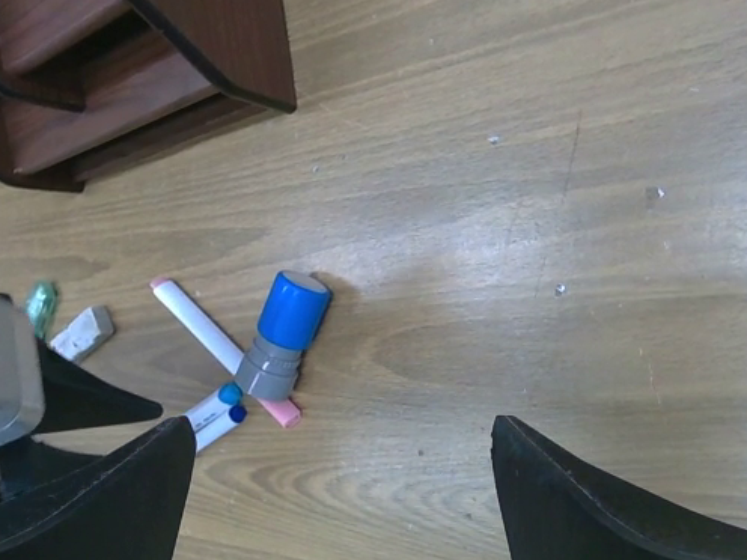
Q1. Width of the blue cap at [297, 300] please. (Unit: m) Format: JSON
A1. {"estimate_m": 0.03}

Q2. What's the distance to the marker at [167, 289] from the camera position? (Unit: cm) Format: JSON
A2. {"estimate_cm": 34}

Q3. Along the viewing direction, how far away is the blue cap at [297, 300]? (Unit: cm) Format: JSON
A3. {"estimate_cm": 28}

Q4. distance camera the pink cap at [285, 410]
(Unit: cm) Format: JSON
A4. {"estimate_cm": 31}

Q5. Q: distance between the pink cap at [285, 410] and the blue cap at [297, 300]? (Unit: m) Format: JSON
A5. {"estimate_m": 0.06}

